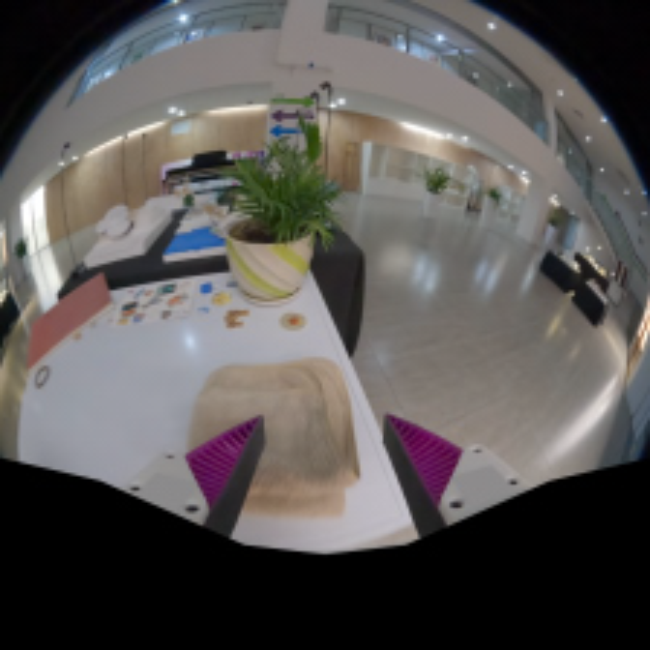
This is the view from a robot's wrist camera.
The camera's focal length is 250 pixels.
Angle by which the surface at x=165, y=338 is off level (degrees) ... 0
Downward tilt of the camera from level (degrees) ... 40
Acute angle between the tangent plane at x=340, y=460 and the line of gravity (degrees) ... 83
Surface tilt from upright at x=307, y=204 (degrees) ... 10
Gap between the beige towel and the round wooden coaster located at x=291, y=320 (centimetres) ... 10.4
